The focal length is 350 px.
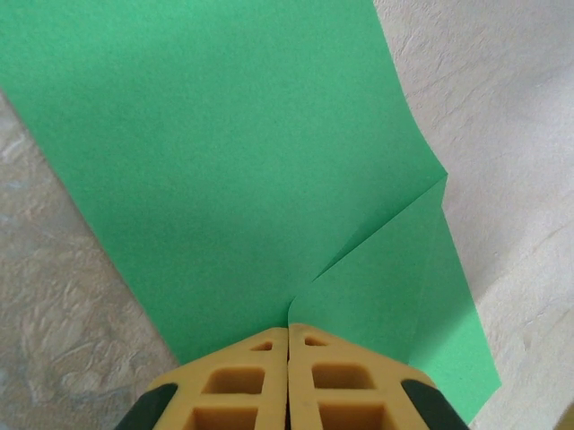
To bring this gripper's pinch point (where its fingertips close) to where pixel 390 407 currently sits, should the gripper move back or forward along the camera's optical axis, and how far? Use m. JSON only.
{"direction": "back", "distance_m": 0.038}

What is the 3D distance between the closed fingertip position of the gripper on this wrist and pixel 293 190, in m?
0.040

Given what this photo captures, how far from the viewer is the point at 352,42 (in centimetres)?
10.2

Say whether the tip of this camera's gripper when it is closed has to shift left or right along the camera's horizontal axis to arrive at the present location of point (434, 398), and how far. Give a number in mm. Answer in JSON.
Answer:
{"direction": "right", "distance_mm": 24}

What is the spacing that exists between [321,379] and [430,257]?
6.7 centimetres

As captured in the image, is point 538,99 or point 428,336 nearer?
point 428,336

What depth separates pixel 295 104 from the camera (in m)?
0.094

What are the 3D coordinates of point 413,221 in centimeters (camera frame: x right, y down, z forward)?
(4.3, 0.3, 11.6)

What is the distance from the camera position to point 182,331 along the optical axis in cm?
8.3

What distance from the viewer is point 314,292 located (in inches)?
3.92

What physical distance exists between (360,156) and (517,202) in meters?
0.089

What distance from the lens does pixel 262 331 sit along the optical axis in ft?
0.304

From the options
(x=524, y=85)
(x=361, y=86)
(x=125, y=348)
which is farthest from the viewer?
(x=524, y=85)

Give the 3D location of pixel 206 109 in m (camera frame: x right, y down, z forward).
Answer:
(-0.018, -0.024, 0.083)

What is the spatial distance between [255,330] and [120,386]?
0.109ft

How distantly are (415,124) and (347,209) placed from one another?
40 mm

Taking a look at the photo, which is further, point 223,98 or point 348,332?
point 348,332

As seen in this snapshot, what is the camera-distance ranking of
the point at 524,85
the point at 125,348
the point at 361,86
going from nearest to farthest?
the point at 125,348 → the point at 361,86 → the point at 524,85

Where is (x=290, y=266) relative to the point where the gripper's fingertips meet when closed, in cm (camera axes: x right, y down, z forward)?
(0.1, -2.0, 0.2)

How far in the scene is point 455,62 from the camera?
125 millimetres

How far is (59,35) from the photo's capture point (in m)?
0.068

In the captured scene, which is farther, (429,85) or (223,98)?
(429,85)

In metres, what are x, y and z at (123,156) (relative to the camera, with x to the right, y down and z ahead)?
(-0.034, -0.012, 0.075)

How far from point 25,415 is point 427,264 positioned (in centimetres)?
11.5

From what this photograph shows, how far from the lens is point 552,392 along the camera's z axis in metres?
0.171

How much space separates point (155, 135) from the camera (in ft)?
0.254

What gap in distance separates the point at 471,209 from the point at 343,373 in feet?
0.303
